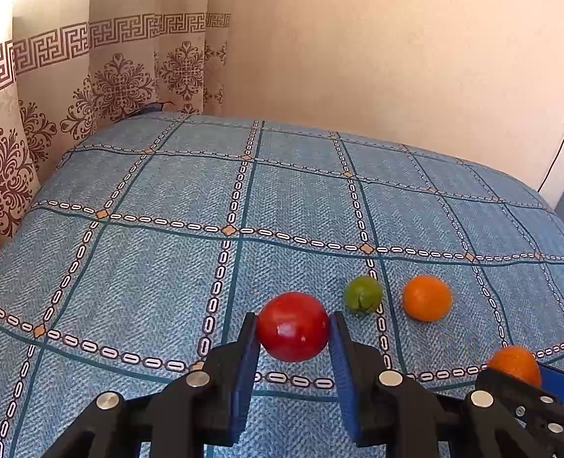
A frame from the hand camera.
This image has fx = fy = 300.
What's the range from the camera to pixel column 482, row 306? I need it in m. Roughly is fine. 0.24
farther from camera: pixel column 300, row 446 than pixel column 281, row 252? No
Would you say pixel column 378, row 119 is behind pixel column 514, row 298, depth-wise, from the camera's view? Yes
